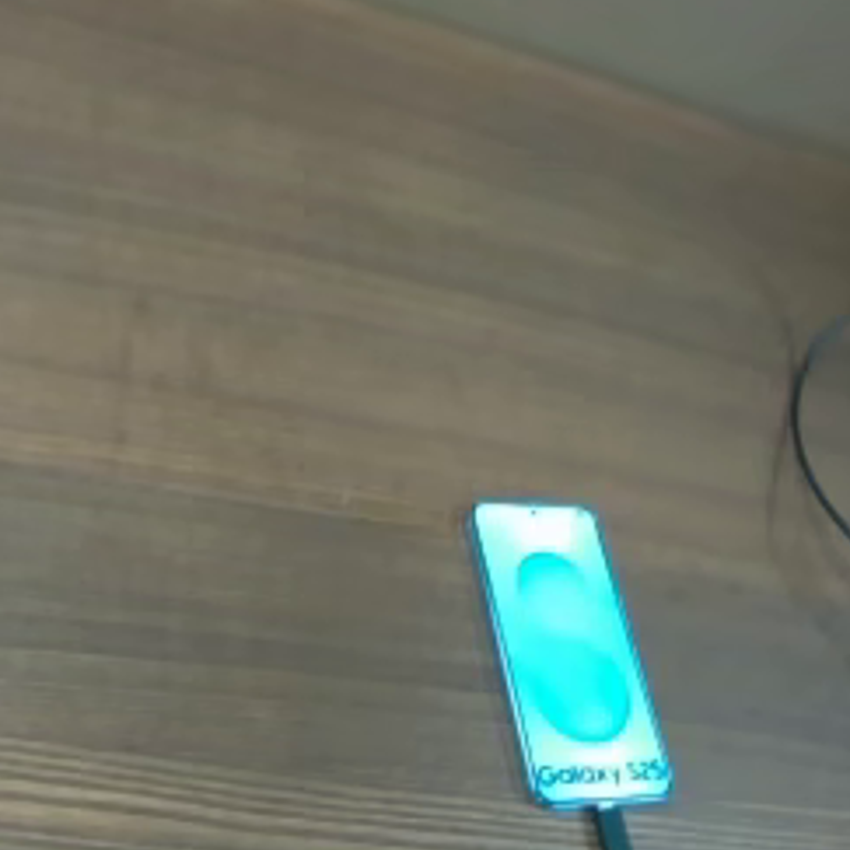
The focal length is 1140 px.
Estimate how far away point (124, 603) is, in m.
0.452
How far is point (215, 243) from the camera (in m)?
0.563
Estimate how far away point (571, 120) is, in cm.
71.9
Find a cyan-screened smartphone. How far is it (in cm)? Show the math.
Position in the image: (596, 764)
Opposite edges: (540, 505), (606, 803)
Apparent size = √((606 - 540)² + (803 - 505)²) = 305 px
Physical size ≈ 14.2 cm
Depth = focal length × physical size / apparent size = 1140 × 14.2 / 305 = 53.1 cm
